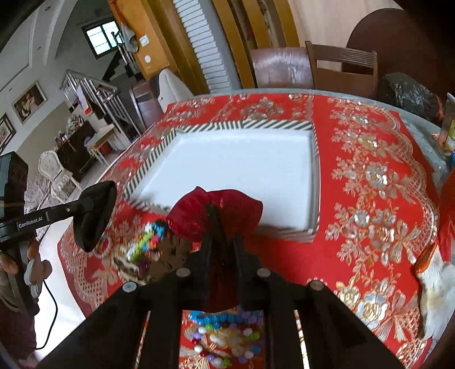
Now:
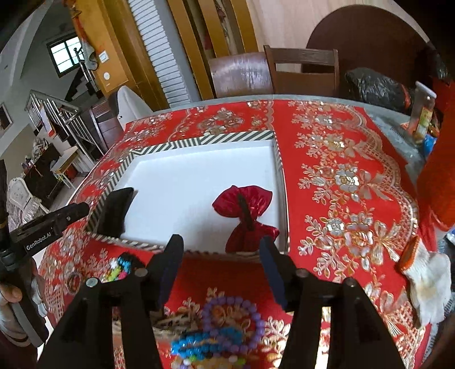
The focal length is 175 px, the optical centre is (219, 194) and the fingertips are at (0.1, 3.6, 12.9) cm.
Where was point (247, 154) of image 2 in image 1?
[286, 141]
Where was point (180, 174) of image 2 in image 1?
[220, 153]
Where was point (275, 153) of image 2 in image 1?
[312, 143]
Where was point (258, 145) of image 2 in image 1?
[297, 134]
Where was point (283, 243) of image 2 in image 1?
[312, 225]
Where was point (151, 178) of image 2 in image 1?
[191, 154]
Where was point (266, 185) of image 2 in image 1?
[302, 171]
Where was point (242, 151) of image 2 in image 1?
[281, 138]
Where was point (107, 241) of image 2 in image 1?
[143, 208]
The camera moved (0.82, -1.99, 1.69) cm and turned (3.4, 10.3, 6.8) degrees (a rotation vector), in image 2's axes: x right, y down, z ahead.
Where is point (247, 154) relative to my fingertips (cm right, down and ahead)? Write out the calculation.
In image 1: (286, 141)
Lens distortion: small
Without the rotation = (286, 141) rotated by (-3.4, -10.3, -6.8) degrees = (246, 149)
Disparity in y = 149 − 154 = -5 px, too small to triangulate
Depth by eye ≈ 31.5 cm
Right of the camera = (x − centre x) × depth / focal length = (247 − 219) × 31.5 / 175 = 5.0 cm
Down from the camera = (y − centre y) × depth / focal length = (154 − 194) × 31.5 / 175 = -7.2 cm
Offset = (right, down, depth) − fingertips = (5.0, -7.2, 31.5) − (0.1, 3.6, 12.9) = (4.9, -10.8, 18.6) cm
If I closed now, would that point be between the fingertips? no
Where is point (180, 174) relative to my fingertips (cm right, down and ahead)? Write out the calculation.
In image 1: (220, 153)
Lens distortion: small
Without the rotation = (220, 153) rotated by (-3.4, -10.3, -6.8) degrees = (184, 165)
Disparity in y = 165 − 174 = -9 px, too small to triangulate
Depth by eye ≈ 32.4 cm
Right of the camera ≈ -7.5 cm
Down from the camera ≈ -3.6 cm
Offset = (right, down, depth) − fingertips = (-7.5, -3.6, 32.4) − (0.1, 3.6, 12.9) = (-7.6, -7.2, 19.5) cm
If I closed now, would that point be between the fingertips? no
